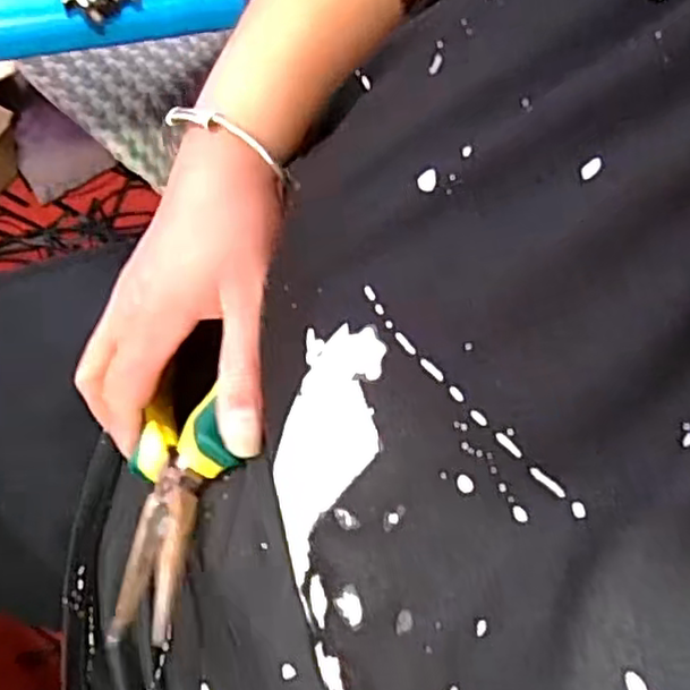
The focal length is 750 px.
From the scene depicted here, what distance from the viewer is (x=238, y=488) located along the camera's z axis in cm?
30.1

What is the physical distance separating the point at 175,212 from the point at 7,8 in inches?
11.47

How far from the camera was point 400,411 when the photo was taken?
0.683ft

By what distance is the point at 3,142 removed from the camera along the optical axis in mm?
881

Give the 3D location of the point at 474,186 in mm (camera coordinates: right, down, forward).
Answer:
(31, -41, 196)

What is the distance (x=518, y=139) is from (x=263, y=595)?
176 mm

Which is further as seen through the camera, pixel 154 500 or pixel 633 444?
pixel 154 500

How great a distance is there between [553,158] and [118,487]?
0.273m

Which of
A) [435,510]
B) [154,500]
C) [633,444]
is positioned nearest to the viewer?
[633,444]

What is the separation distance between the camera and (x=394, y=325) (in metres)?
0.208

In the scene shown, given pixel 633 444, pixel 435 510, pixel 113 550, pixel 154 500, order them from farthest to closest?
1. pixel 113 550
2. pixel 154 500
3. pixel 435 510
4. pixel 633 444

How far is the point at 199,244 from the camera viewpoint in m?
0.304

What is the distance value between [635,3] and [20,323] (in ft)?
1.142

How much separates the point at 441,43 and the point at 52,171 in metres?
0.846

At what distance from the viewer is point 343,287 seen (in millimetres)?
222

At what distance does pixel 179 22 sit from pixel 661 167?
0.444 metres

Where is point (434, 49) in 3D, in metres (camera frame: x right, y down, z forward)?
(0.028, -0.094, 0.234)

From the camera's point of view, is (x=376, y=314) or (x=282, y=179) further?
(x=282, y=179)

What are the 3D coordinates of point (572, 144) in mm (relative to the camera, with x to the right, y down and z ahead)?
(51, -48, 185)

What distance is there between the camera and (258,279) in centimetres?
30.0

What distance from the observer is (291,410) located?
0.237 metres

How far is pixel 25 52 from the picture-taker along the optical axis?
0.482m

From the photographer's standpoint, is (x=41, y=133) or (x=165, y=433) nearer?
(x=165, y=433)
